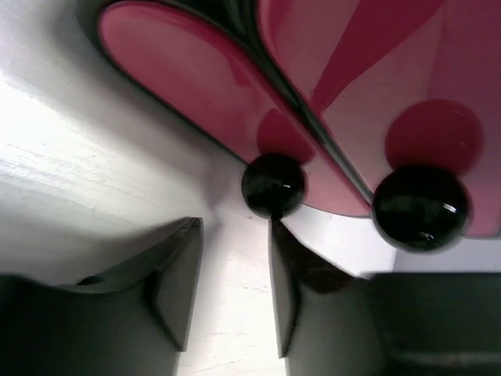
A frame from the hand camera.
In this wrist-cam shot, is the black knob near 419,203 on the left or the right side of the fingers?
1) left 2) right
2
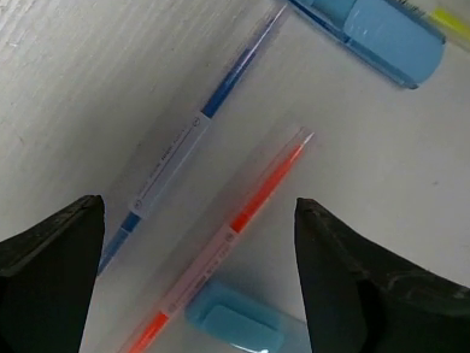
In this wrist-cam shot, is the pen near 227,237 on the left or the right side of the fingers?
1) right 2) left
1
